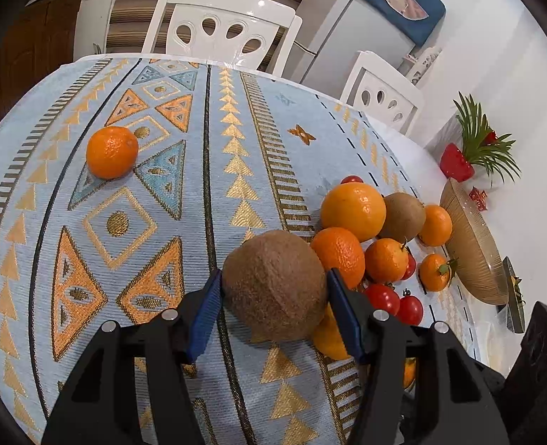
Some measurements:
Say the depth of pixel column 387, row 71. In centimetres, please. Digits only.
48.1

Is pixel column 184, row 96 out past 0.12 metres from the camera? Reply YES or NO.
YES.

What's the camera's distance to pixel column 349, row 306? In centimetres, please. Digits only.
8.5

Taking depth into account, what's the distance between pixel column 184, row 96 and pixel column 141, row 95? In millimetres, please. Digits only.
57

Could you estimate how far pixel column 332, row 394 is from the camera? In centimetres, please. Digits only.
11.1

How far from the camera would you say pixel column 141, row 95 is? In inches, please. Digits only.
7.7

